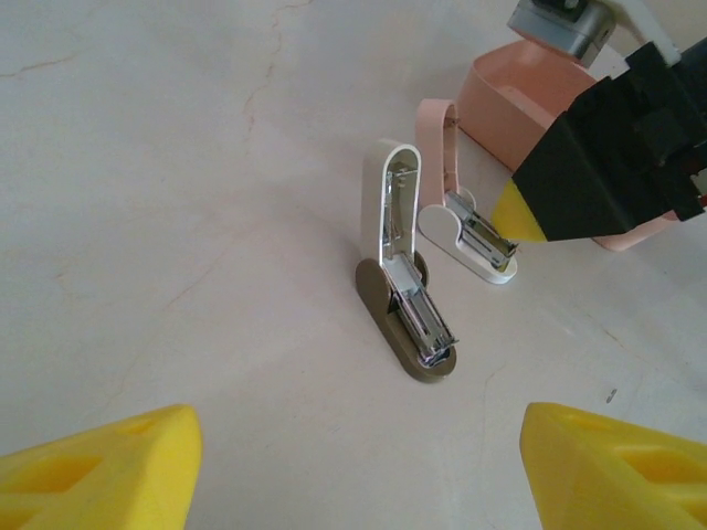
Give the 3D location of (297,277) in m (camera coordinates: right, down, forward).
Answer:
(-0.028, 0.007, 0.214)

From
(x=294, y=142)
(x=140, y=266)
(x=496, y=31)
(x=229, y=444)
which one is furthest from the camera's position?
(x=496, y=31)

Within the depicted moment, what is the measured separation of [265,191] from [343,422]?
12.9 cm

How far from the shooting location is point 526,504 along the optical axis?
18.7 cm

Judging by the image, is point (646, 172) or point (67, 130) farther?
point (67, 130)

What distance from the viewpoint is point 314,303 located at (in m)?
0.209

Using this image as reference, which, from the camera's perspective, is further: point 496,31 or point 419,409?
point 496,31

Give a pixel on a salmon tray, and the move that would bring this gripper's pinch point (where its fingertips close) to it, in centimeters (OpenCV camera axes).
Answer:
(508, 105), offset (10.5, -14.5, 20.5)

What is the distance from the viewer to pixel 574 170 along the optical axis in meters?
0.191

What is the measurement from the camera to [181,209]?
215 mm

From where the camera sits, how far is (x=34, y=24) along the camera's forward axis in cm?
25.5

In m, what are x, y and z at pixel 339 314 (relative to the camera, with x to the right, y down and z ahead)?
(-0.007, 0.024, 0.211)

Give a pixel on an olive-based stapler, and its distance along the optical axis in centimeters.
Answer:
(403, 309), 20.3 centimeters

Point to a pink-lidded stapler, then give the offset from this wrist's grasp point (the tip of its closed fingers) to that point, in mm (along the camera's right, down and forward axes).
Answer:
(470,237), offset (65, -50, 156)

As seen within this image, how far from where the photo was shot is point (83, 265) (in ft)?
0.603

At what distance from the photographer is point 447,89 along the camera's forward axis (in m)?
0.369

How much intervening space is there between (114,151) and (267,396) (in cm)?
14.9

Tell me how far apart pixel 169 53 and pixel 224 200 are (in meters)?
0.127

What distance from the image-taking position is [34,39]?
249mm

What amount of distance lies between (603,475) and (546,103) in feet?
1.322
